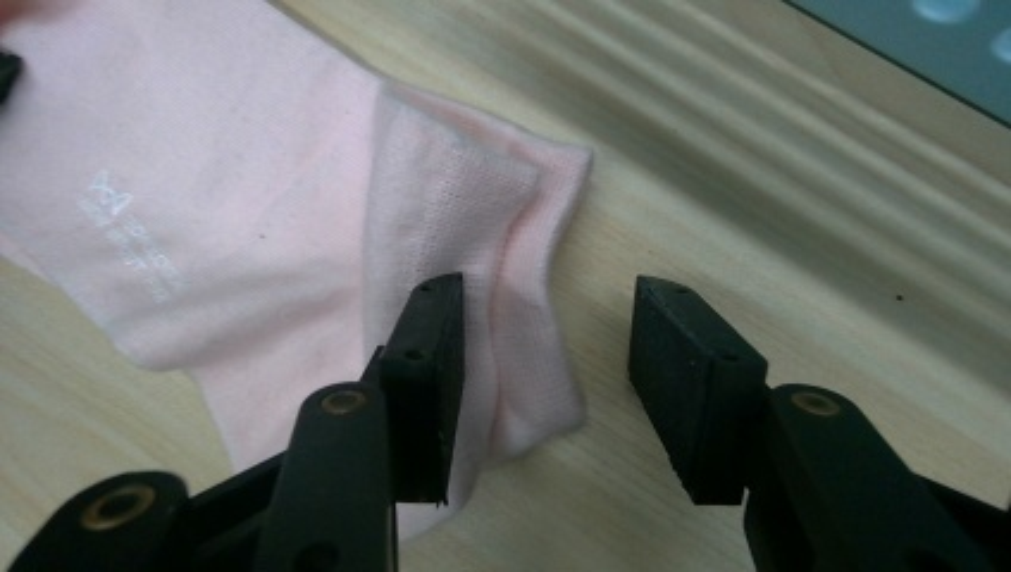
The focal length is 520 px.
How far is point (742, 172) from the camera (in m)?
0.112
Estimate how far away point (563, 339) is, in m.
0.117
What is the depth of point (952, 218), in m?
0.108
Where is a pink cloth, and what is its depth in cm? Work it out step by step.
Location: (246, 187)
Edges: (208, 405), (364, 67)
Span in pixels = √((364 − 208)² + (405 − 67)²) = 372 px
Physical span ≈ 9.1 cm
Depth = focal length × physical span / span in pixels = 520 × 9.1 / 372 = 12.7 cm
